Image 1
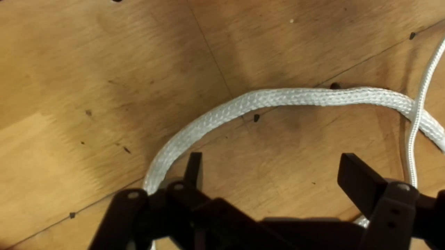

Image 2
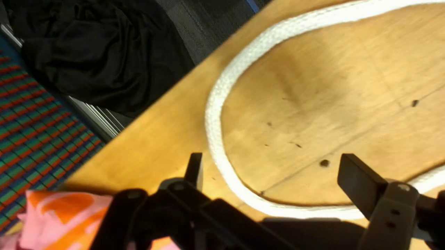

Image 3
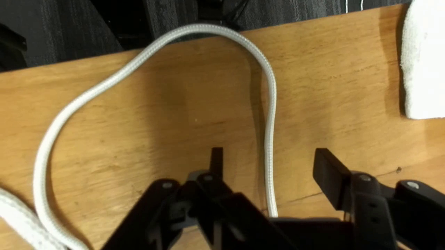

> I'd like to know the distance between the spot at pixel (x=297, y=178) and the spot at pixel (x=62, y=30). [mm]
Roughly 1149 millimetres
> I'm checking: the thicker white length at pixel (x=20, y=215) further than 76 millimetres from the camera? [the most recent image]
Yes
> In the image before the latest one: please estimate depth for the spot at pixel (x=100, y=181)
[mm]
Roughly 282 millimetres
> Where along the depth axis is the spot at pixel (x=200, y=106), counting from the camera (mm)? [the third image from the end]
Roughly 195 millimetres
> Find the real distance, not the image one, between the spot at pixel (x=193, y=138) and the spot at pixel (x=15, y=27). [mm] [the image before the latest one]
Roughly 1263 millimetres
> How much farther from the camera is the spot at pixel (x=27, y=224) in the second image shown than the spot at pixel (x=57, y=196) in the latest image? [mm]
70 millimetres
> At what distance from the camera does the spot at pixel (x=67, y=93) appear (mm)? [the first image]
Roughly 176 millimetres
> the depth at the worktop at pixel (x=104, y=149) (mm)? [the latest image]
Roughly 184 millimetres
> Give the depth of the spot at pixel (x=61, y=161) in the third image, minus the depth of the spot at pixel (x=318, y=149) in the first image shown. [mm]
-42 millimetres
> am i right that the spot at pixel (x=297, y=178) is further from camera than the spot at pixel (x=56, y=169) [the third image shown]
Yes
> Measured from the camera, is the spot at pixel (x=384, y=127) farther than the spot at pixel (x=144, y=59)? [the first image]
Yes
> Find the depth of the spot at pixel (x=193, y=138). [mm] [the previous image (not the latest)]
Roughly 252 millimetres
